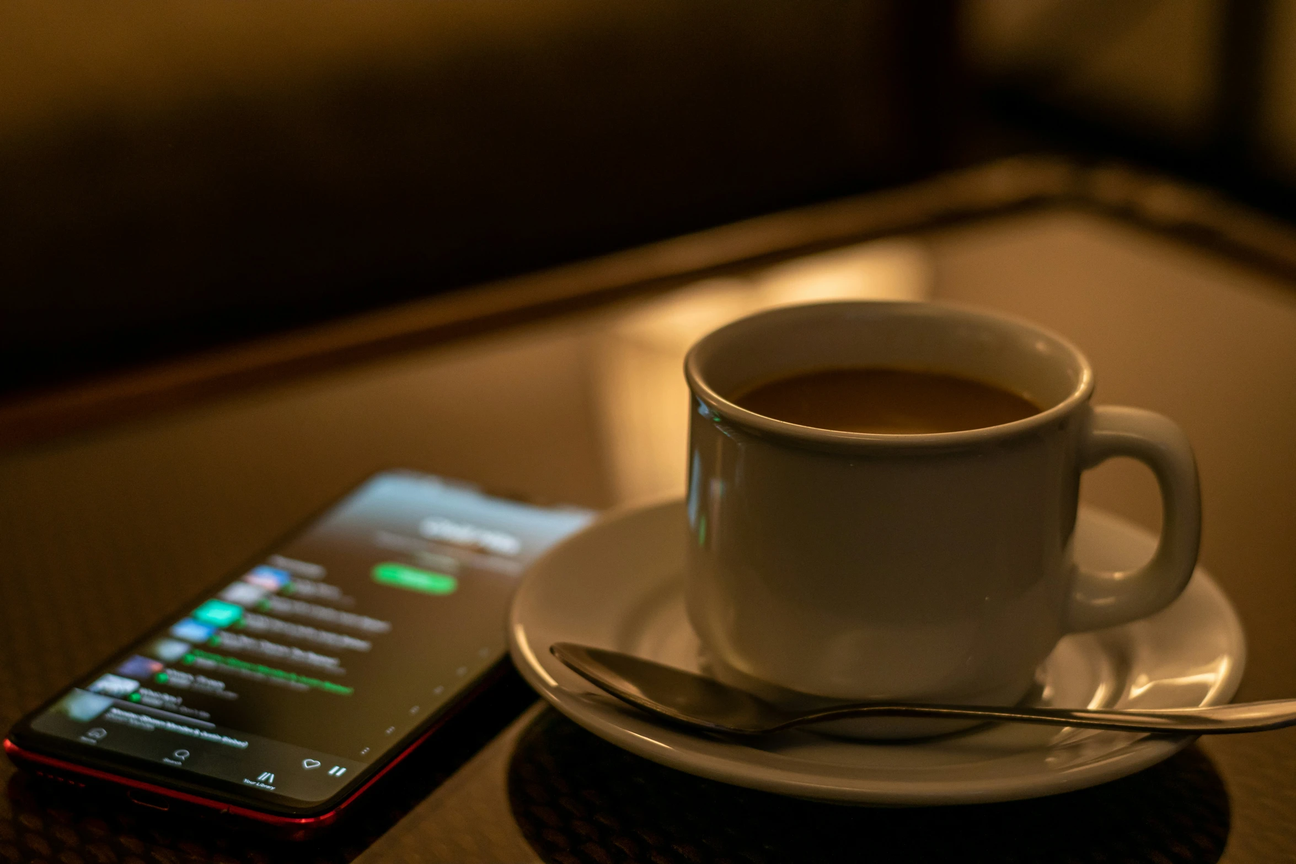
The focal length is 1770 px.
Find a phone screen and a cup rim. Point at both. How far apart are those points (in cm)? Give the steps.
Phone screen: pixel (321, 647), depth ~ 39.0 cm
Cup rim: pixel (887, 439), depth ~ 32.7 cm
Difference across the image ~ 12.5 cm
Depth difference = 39.0 - 32.7 = 6.3 cm
Straight-line distance = sqrt(difference across the image**2 + depth difference**2) = sqrt(12.5**2 + 6.3**2) = 14.0 cm
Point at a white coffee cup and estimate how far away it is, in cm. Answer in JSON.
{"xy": [910, 516], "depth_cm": 33.3}
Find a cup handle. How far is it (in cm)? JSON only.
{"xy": [1176, 520], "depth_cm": 35.3}
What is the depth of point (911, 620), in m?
0.34
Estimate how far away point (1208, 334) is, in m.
0.56
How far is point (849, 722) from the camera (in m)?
0.35
